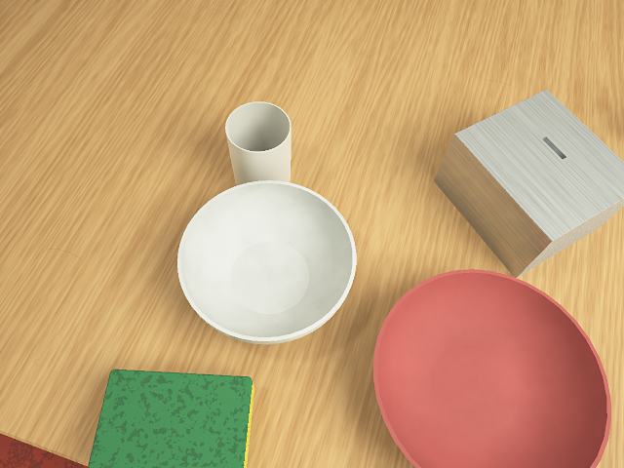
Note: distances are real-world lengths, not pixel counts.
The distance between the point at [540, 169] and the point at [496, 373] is 0.18m.
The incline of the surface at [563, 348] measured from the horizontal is 49 degrees.
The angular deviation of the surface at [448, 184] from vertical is 0 degrees.
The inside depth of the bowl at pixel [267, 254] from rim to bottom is 0.04m.
